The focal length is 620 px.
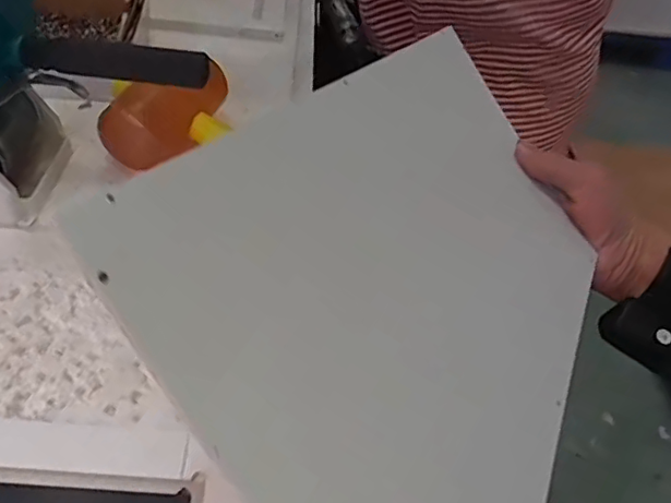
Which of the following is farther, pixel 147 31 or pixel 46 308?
pixel 147 31

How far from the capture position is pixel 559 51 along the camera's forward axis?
772 mm

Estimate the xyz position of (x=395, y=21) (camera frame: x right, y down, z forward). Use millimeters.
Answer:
(73, -284, 763)

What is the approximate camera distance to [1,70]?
16.07 inches

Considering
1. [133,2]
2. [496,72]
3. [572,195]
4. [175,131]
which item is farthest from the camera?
[496,72]

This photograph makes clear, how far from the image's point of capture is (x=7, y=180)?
447mm

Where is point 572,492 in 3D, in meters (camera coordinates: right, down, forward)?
(0.462, 0.472, 1.292)

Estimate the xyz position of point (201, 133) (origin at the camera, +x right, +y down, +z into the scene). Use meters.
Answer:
(-0.117, -0.103, 0.530)

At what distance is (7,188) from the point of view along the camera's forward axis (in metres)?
0.448

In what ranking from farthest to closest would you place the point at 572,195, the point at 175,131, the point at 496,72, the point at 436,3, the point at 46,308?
the point at 496,72 → the point at 436,3 → the point at 175,131 → the point at 572,195 → the point at 46,308

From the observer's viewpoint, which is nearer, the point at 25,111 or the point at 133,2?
the point at 25,111

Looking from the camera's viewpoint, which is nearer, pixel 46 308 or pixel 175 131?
pixel 46 308

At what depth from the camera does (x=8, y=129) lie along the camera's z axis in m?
0.458

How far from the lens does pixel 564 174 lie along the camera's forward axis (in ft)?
1.467

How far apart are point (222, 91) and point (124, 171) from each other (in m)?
0.122

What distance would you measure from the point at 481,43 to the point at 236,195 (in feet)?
1.417

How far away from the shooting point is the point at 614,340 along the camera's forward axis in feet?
1.543

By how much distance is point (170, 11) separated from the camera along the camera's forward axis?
828 mm

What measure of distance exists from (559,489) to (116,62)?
3.946 feet

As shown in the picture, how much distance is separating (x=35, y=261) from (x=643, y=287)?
0.447 m

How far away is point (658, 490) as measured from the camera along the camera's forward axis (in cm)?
129.3

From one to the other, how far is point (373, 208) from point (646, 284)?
207 millimetres

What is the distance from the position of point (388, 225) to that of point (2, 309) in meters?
0.278
